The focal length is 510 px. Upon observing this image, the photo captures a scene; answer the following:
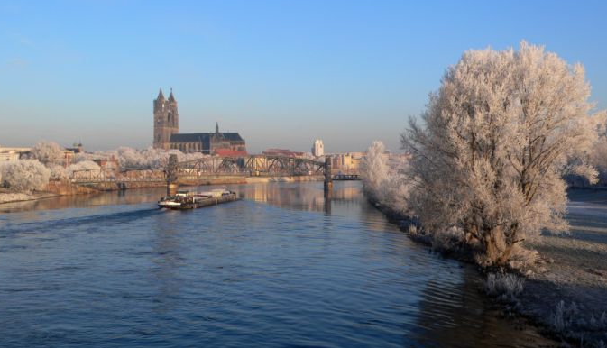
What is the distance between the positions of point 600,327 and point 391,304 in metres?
7.43

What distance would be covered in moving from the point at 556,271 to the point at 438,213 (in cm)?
614

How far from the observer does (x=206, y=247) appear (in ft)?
122

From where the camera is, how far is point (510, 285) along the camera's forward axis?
2190 centimetres

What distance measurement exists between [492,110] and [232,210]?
50586 millimetres

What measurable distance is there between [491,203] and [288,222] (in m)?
31.9

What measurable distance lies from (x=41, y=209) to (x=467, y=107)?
61.6 m

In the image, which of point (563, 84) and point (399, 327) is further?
point (563, 84)

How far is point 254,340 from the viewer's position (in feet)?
55.5

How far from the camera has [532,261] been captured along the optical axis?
26.5m

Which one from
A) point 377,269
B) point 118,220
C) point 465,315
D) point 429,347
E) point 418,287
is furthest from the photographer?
point 118,220

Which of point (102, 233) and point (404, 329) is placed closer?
point (404, 329)

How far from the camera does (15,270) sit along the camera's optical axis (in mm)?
27846

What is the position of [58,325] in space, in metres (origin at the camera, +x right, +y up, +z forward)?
(-8.90, -5.51, 18.00)

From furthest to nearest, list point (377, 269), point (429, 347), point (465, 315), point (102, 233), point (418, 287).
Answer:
1. point (102, 233)
2. point (377, 269)
3. point (418, 287)
4. point (465, 315)
5. point (429, 347)

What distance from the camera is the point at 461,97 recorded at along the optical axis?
1062 inches

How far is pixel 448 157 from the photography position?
2777 centimetres

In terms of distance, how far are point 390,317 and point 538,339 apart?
507 cm

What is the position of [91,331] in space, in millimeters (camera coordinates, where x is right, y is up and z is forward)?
(-7464, -5544, 17534)

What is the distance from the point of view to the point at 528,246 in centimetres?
3311

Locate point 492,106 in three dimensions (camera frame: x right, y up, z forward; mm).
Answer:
(9430, 3369, 25793)

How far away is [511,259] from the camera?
27.4 m

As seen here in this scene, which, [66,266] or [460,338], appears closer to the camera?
[460,338]
